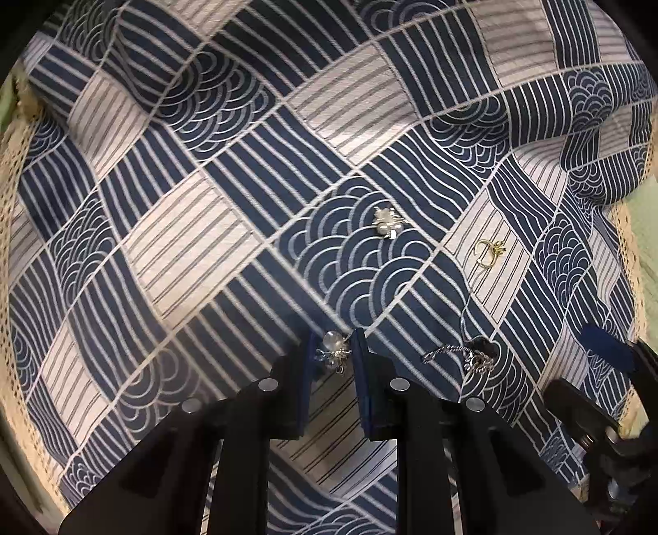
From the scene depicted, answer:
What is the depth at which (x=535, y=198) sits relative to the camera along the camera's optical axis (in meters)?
0.169

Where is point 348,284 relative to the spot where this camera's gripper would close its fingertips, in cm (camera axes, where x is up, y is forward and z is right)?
(2.9, 0.6, 1.1)

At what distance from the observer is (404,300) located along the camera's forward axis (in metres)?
0.138

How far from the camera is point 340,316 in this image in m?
0.132

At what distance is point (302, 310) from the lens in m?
0.131

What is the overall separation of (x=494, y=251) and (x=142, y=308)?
0.770 ft

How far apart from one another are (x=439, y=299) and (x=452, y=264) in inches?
0.98

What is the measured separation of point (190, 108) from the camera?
5.29 inches

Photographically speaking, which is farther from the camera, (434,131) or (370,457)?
(434,131)

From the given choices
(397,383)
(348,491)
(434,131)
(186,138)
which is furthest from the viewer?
(434,131)

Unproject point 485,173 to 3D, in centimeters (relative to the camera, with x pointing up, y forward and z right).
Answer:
(8.1, 16.6, 12.8)

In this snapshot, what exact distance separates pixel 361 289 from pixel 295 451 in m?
0.099

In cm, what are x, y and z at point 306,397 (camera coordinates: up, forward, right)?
(-4.1, 7.7, -0.7)

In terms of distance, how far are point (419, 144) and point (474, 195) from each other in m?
0.056

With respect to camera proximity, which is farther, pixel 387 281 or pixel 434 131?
pixel 434 131

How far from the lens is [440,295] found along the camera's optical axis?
141 mm

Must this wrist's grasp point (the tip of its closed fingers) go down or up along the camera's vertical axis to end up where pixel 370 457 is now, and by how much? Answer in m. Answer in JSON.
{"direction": "down", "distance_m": 0.070}

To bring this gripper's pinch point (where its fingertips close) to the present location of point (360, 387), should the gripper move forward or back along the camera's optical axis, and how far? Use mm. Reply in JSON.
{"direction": "back", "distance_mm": 45}

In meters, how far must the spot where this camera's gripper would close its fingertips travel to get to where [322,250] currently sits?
0.048

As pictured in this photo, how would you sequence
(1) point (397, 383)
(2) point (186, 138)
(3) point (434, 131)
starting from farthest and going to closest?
(3) point (434, 131) → (2) point (186, 138) → (1) point (397, 383)

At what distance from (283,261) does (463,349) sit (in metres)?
0.120

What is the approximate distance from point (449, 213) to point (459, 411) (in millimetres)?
128

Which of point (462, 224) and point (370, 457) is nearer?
point (370, 457)

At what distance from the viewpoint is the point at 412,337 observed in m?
0.134

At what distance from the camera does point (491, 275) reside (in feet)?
0.489

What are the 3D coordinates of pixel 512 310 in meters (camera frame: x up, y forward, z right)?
(-0.027, 0.146, 0.133)

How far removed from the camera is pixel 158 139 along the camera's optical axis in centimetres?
13.9
